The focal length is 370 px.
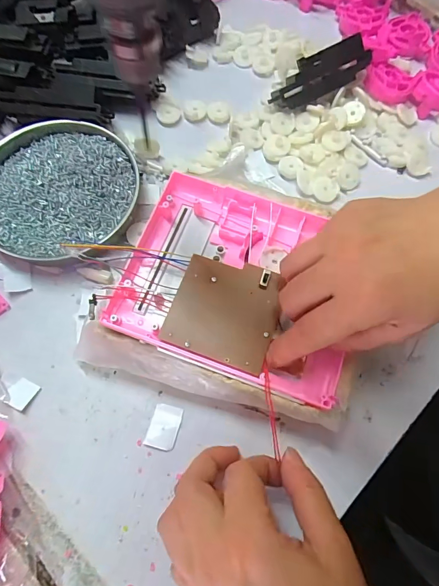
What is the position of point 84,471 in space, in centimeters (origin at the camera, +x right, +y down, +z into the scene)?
(-9.3, 12.4, 25.9)

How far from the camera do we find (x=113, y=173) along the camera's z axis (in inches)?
12.85

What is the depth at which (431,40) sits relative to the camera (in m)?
0.39

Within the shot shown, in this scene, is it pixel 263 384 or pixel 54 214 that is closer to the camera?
pixel 263 384

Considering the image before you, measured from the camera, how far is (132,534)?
0.25 metres

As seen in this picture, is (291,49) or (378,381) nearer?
(378,381)

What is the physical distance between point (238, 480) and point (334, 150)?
29.2cm

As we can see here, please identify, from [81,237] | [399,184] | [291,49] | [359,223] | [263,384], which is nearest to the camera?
[359,223]

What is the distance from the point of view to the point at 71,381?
0.916 ft

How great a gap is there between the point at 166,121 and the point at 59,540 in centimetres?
35.6

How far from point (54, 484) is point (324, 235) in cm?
24.3

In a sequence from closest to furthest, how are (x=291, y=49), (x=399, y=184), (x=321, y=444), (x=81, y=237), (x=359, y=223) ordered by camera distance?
(x=359, y=223) → (x=321, y=444) → (x=81, y=237) → (x=399, y=184) → (x=291, y=49)

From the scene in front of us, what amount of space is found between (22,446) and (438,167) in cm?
42.0

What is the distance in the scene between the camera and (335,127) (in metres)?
0.35

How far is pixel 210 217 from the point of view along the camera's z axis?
29.3cm

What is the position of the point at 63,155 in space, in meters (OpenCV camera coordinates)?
(-0.139, -0.122, 0.332)

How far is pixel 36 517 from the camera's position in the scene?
0.814ft

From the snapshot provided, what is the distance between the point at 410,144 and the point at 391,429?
0.26m

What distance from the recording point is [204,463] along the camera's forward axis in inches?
9.34

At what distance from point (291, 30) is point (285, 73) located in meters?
0.07

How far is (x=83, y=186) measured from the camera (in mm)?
328

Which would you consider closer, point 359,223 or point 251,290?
point 359,223

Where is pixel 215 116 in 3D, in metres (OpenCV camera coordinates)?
(-0.004, -0.174, 0.368)
